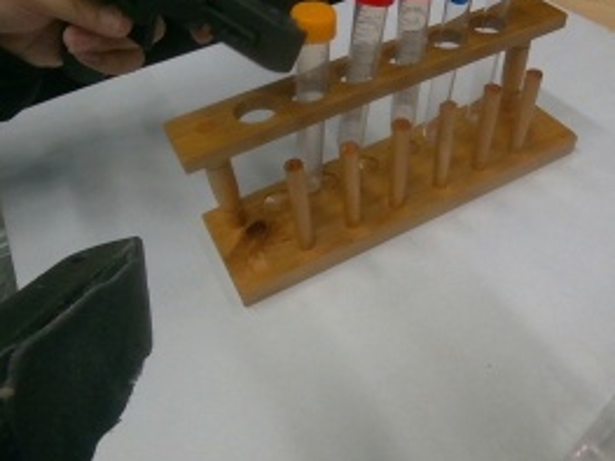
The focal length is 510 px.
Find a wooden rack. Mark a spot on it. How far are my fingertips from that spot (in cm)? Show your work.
Where the fingertips would meet: pixel (383, 258), depth ≈ 11.2 cm
Wooden rack: pixel (286, 230), depth ≈ 29.5 cm
Ahead = object depth − fingertip depth = 29.5 − 11.2 = 18.3 cm
Right of the fingertips ≈ -4.1 cm
Down from the fingertips ≈ -0.6 cm
Distance = √(ahead² + right² + down²) = √(18.3² + (-4.1)² + (-0.6)²) = 18.8 cm
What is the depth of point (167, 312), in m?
0.28
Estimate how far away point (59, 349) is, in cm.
6.3
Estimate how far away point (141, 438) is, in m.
0.23
